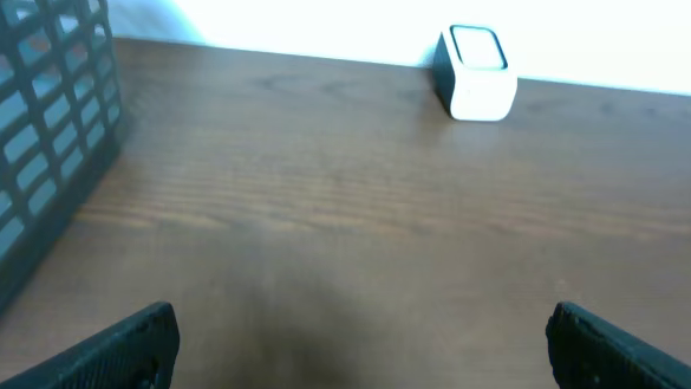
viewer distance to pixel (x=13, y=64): 21.8 cm.
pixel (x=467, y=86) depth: 47.4 cm.
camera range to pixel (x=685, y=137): 55.6 cm.
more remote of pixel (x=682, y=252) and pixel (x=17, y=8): Pixel (x=682, y=252).
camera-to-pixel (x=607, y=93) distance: 63.5 cm.
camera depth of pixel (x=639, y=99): 63.6 cm.
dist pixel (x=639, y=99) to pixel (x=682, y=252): 37.8 cm.
